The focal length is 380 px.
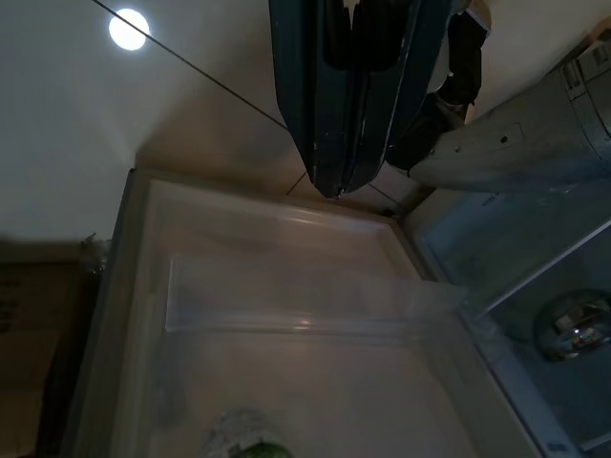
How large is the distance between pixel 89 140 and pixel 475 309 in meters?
0.70

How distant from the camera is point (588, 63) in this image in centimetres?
29.1

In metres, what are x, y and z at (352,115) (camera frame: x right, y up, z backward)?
(0.009, 0.024, -0.076)

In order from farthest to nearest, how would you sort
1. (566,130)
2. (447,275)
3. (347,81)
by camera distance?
(447,275) > (566,130) > (347,81)

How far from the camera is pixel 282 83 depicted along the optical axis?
7.4cm

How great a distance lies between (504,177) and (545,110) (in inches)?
2.67

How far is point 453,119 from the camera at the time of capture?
437mm

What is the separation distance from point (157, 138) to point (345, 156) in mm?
583

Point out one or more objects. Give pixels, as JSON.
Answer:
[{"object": "transparent door bin", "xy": [286, 297]}]

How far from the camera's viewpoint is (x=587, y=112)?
0.942 feet

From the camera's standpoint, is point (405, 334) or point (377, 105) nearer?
point (377, 105)

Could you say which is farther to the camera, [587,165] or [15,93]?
[15,93]

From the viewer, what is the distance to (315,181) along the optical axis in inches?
3.88

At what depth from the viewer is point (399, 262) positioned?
72.2cm

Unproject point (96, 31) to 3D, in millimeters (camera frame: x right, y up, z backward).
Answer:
(-274, 270, -493)

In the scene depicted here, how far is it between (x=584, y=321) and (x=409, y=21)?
81.9 cm

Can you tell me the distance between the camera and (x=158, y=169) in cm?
62.8

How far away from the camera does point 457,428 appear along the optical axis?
0.48 meters
